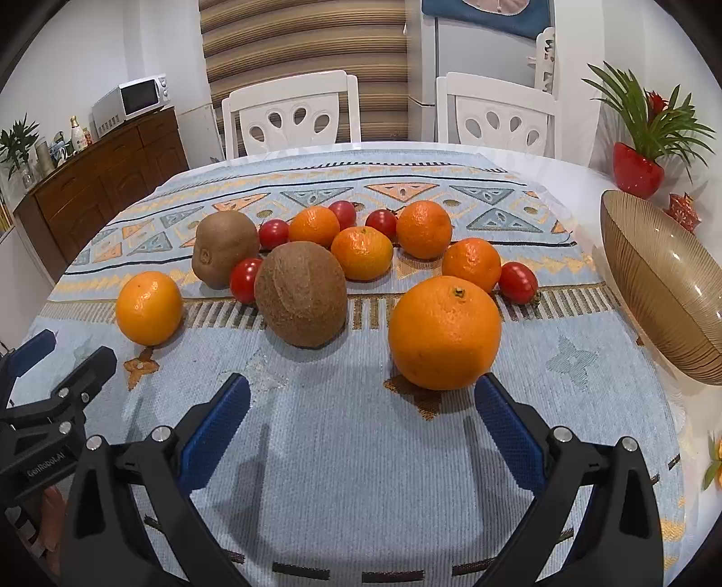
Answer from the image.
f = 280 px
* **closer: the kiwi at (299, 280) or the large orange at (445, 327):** The large orange
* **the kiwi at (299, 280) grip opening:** 52 mm
